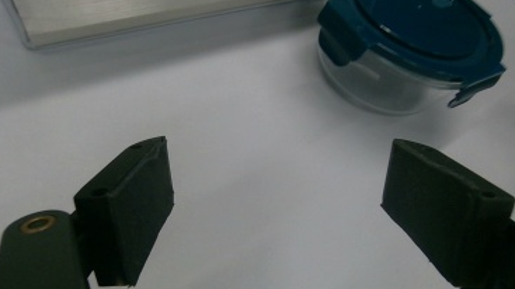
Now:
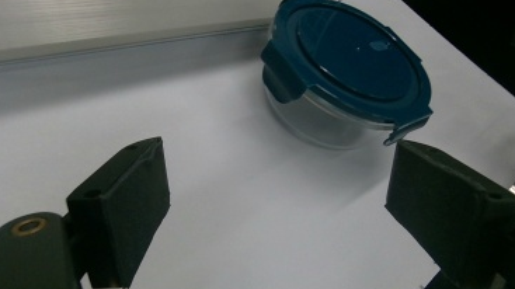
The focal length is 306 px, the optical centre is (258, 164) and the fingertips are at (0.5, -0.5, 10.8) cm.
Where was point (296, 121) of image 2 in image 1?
[352, 86]
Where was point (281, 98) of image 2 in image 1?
[338, 61]
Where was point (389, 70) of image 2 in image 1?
[454, 27]
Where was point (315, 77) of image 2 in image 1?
[376, 36]
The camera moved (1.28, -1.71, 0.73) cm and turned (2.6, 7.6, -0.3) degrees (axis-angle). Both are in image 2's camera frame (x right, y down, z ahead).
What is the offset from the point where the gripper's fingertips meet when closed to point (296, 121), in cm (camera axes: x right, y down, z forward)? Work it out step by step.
Same point in image 1: (352, 86)
Lens distortion: small
Without the rotation = (352, 86) rotated by (-2.6, -7.6, 0.3) degrees = (309, 103)
Shift in y = 103 − 121 = -18 px
Pixels from centre = 103 − 164 = -61 px
Depth = (focal length × move down − pixels from centre × move ahead) ÷ shift = (306 × (-1.71) − (-61) × 0.73) ÷ (-18) = (-523.26 − (-44.53)) ÷ (-18) = -478.73 ÷ (-18) = 26.6 cm
Right of the camera = (x − centre x) × depth ÷ focal length = (296 − 258) × 26.6 ÷ 306 = 3.3 cm
Down from the camera = (y − centre y) × depth ÷ focal length = (121 − 164) × 26.6 ÷ 306 = -3.7 cm
Offset = (right, down, depth) − fingertips = (3.3, -3.7, 26.6) − (0.5, -0.5, 10.8) = (2.8, -3.2, 15.8) cm
Between the fingers? no
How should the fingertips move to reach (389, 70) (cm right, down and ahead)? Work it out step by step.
Same point in image 1: (454, 27)
Lens distortion: small
Without the rotation = (454, 27) rotated by (-2.6, -7.6, 0.3) degrees = (399, 53)
Shift in y = 53 − 70 = -17 px
Pixels from centre = 53 − 164 = -111 px
Depth = (focal length × move down − pixels from centre × move ahead) ÷ shift = (306 × (-1.71) − (-111) × 0.73) ÷ (-17) = (-523.26 − (-81.03)) ÷ (-17) = -442.23 ÷ (-17) = 26.0 cm
Right of the camera = (x − centre x) × depth ÷ focal length = (389 − 258) × 26.0 ÷ 306 = 11.1 cm
Down from the camera = (y − centre y) × depth ÷ focal length = (70 − 164) × 26.0 ÷ 306 = -8.0 cm
Offset = (right, down, depth) − fingertips = (11.1, -8.0, 26.0) − (0.5, -0.5, 10.8) = (10.6, -7.5, 15.2) cm
Between the fingers? no
